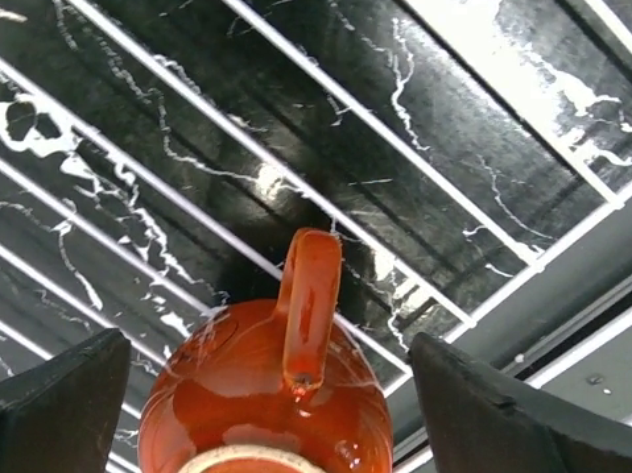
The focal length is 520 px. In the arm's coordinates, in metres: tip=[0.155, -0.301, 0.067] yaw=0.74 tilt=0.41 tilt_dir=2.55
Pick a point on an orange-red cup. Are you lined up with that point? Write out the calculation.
Orange-red cup: at (265, 439)
Spot straight below the gripper: (272, 338)
Gap right in the image ≈ 0.001 m
Gap up in the image ≈ -0.023 m
Image right, in the arm's axes = (cos(yaw), sin(yaw)) = (cos(0.74), sin(0.74)) = (0.738, 0.674)
Image up, in the arm's axes = (-sin(yaw), cos(yaw)) = (-0.674, 0.738)
Move = gap right · image right + gap up · image up = 0.001 · (0.738, 0.674) + (-0.023) · (-0.674, 0.738) = (0.016, -0.016) m
New position = tip + move = (0.155, -0.301) + (0.016, -0.016) = (0.171, -0.317) m
Length of the move = √(0.016² + (-0.016)²) = 0.023 m
Lined up (within 0.02 m)? 0.023 ≥ 0.02, so no
